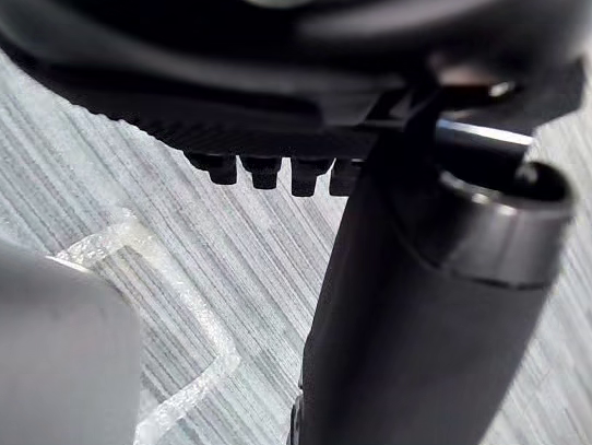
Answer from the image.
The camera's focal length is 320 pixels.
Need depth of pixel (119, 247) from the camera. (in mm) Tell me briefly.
The depth is 500 millimeters.
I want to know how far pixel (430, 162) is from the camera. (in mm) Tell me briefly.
I'd estimate 41 millimeters.
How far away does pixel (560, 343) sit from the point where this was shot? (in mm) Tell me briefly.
That's 954 millimeters.
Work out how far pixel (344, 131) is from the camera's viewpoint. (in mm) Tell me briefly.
Maybe 48 millimeters.
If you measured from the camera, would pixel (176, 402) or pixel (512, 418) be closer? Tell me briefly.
Pretty sure it's pixel (176, 402).
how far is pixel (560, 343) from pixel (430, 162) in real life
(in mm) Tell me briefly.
That's roughly 1250 millimeters.
